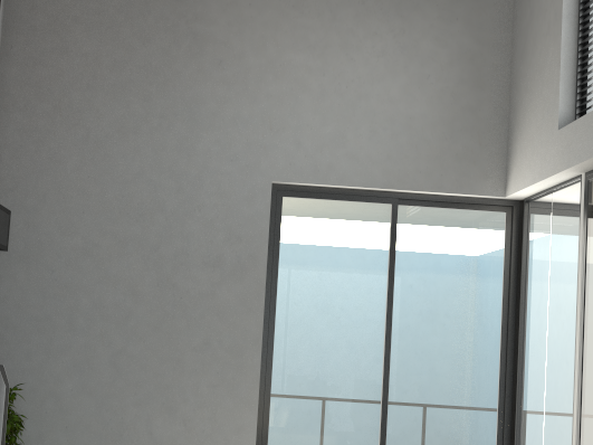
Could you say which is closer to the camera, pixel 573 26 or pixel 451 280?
pixel 573 26

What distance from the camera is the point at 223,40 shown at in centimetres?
793

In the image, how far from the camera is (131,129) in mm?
7775

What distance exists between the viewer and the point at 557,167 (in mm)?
6851

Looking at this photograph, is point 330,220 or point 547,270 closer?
point 547,270

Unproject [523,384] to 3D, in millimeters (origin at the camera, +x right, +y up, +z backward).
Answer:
(1733, -1241, -7727)

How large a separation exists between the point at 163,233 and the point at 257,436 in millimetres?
1751

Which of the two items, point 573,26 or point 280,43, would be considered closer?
point 573,26

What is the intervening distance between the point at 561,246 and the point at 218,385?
273 cm

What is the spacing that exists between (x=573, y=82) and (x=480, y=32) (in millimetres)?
1369

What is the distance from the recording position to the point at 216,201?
777 cm

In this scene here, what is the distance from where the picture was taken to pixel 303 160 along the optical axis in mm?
7876

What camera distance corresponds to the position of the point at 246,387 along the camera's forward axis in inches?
300

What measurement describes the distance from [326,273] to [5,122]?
2.81 metres

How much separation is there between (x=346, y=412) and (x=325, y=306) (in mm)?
838

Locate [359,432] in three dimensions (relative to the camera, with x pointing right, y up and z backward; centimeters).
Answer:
(49, -164, -778)

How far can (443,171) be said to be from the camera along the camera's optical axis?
314 inches

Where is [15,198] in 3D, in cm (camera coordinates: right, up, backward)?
(-220, 19, -763)

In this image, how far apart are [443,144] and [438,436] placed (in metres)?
2.30

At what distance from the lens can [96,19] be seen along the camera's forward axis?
785 cm

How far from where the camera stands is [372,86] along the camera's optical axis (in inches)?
315
